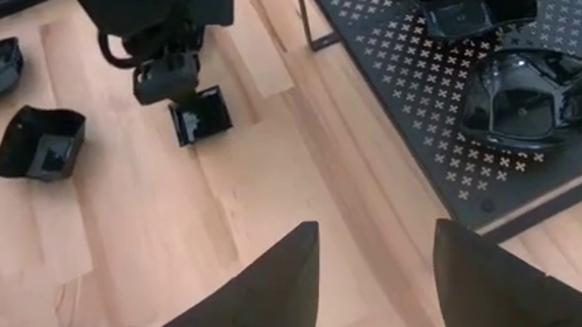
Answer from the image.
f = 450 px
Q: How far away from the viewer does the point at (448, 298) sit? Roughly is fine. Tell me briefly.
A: 9 centimetres.
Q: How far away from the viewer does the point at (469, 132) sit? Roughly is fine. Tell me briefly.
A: 30 centimetres.
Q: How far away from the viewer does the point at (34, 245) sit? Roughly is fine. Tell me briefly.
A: 50 centimetres.
